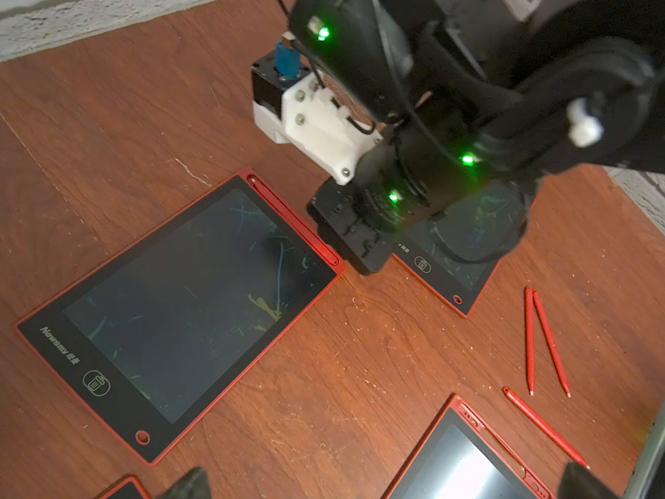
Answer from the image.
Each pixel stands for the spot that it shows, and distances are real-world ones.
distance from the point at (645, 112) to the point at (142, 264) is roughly 0.356 meters
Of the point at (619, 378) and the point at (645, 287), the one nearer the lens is the point at (619, 378).
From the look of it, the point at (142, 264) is 0.334 meters from the camera.
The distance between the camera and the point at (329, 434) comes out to 0.301 meters.
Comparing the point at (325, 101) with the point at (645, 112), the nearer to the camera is the point at (645, 112).
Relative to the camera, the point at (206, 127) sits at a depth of 0.398 meters.
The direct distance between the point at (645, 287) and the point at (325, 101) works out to 0.476 meters.
